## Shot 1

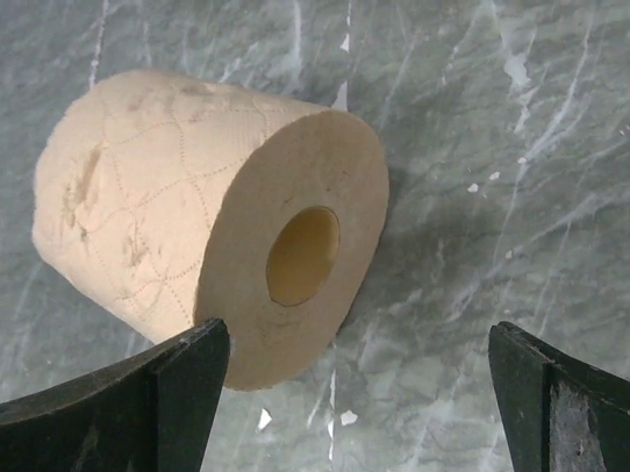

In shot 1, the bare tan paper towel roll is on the left.
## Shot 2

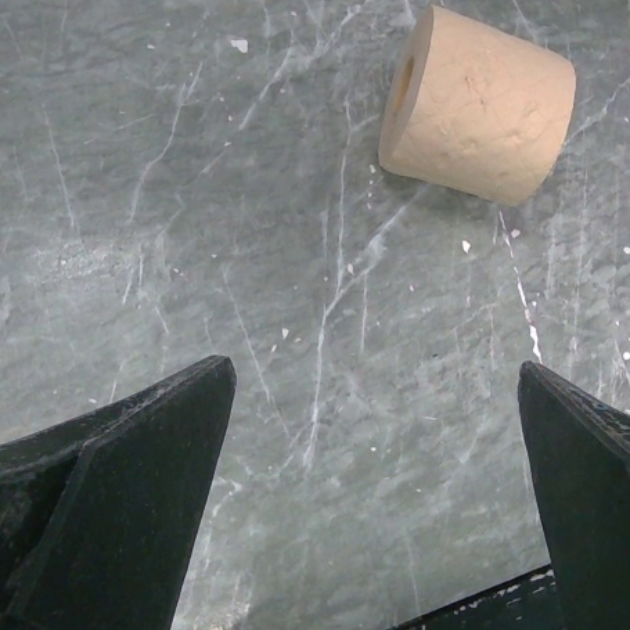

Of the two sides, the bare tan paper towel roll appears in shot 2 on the right.
